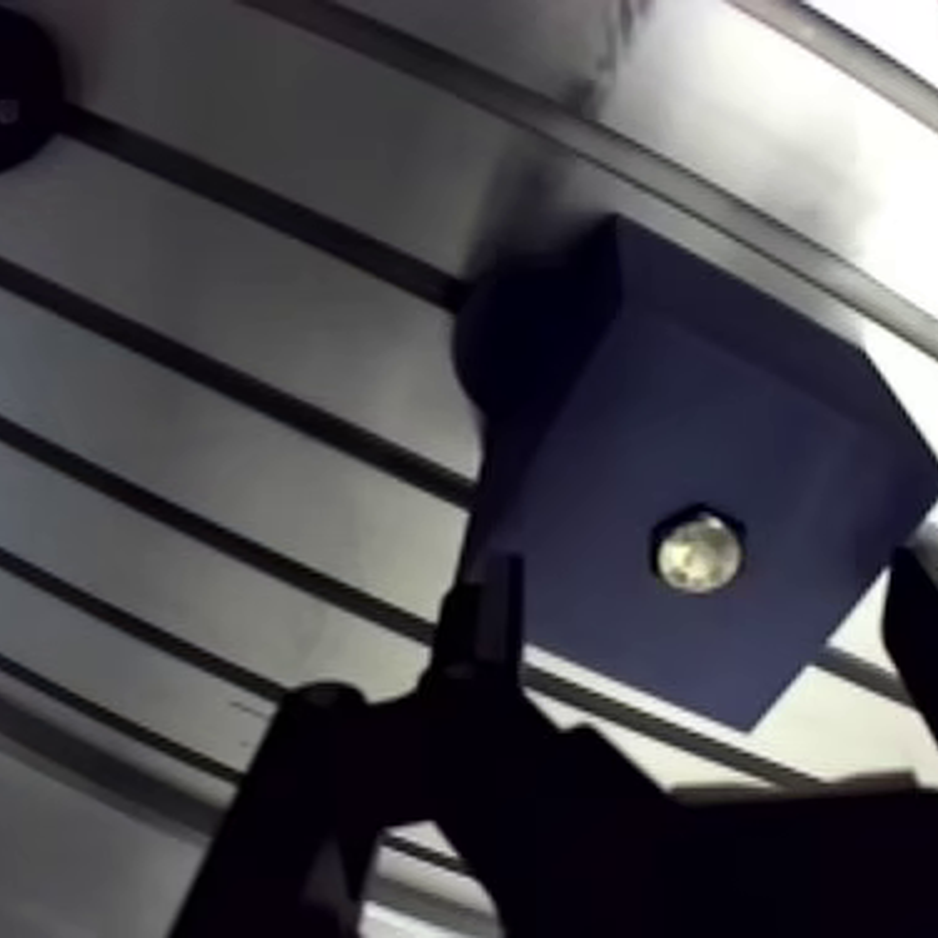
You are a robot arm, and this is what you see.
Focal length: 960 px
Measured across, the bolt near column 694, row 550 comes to 18 mm.
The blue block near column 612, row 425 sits 172 mm from the camera.
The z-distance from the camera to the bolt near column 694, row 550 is 182 mm.
